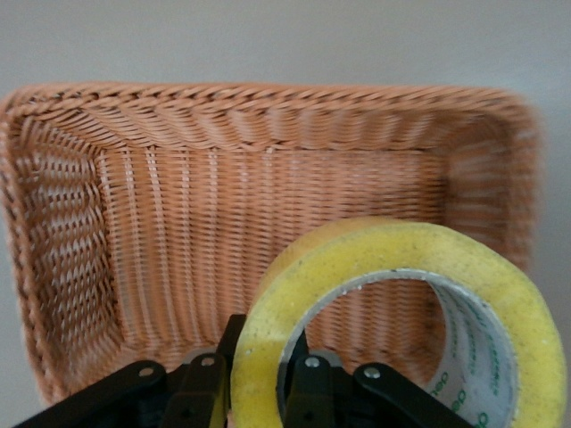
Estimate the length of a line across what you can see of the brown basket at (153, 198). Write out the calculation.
Actual size ≈ 34.4 cm
Edges: (11, 249), (536, 167)
Size in the image = √((536 - 11)² + (249 - 167)²) = 531 px
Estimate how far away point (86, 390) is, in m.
0.100
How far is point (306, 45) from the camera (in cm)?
25.7
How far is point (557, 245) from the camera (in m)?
0.285
